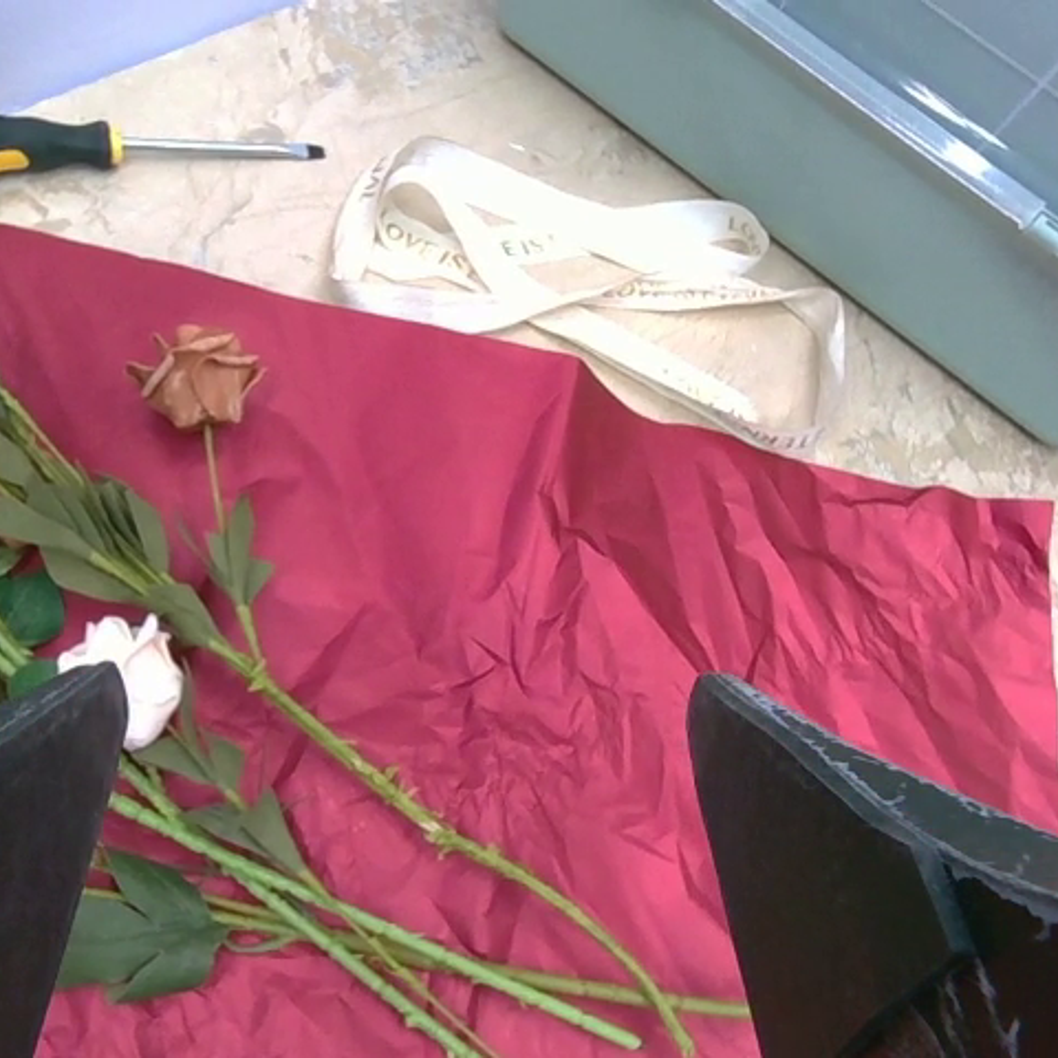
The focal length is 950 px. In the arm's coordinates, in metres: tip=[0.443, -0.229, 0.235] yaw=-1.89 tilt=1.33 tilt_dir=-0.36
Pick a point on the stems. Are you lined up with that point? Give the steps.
Stems: at (404, 799)
Spot straight below the gripper: (307, 872)
Gap right in the picture ≈ 0.032 m
Gap up in the picture ≈ 0.026 m
Picture right, in the arm's axes = (cos(yaw), sin(yaw)) = (cos(-1.89), sin(-1.89)) = (-0.314, -0.949)
Picture up, in the arm's axes = (-sin(yaw), cos(yaw)) = (0.949, -0.314)
Move = gap right · picture right + gap up · picture up = 0.032 · (-0.314, -0.949) + 0.026 · (0.949, -0.314) = (0.015, -0.039) m
Goal = tip + move = (0.443, -0.229) + (0.015, -0.039) = (0.458, -0.268) m
Distance to move = √(0.015² + (-0.039)²) = 0.042 m
Lined up (within 0.02 m)? 0.042 ≥ 0.02, so no
